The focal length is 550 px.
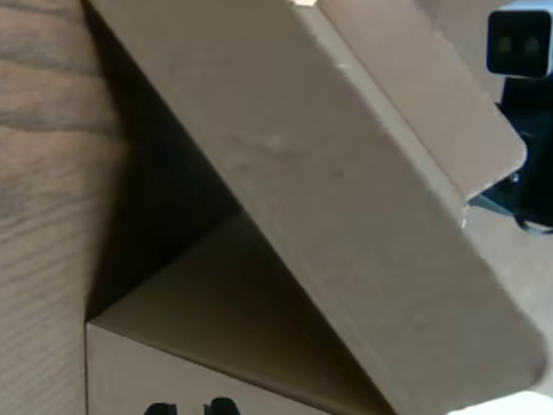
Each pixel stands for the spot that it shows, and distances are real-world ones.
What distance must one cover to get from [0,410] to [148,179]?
0.09 m

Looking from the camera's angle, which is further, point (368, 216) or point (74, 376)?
point (74, 376)

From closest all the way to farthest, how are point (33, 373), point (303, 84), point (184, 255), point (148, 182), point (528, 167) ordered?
point (303, 84) → point (33, 373) → point (148, 182) → point (184, 255) → point (528, 167)

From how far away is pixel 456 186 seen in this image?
0.30 metres

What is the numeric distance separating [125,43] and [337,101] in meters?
0.06

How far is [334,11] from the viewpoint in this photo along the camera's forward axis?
1.007 feet

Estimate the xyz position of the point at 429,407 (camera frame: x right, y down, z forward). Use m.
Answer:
(0.035, 0.047, 0.135)

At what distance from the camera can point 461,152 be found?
301 millimetres

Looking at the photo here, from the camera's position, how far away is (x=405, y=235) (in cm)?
12.4

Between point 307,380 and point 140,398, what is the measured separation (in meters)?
0.05

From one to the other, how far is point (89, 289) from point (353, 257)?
3.35 inches

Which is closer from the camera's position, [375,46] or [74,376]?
[74,376]

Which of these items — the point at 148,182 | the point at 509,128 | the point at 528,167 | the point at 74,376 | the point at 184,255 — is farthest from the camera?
the point at 528,167

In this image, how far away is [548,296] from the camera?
98.0 cm

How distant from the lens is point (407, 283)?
12.7 cm

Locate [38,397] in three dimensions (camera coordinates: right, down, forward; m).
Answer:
(-0.070, 0.056, 0.151)

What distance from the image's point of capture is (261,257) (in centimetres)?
23.2

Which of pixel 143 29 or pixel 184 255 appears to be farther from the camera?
pixel 184 255

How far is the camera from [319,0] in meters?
0.31

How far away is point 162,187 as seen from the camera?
0.20 meters

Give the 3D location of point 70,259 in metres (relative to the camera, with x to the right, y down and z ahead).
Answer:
(-0.060, 0.015, 0.154)

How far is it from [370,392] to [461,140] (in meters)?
0.18

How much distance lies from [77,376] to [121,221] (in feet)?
0.17
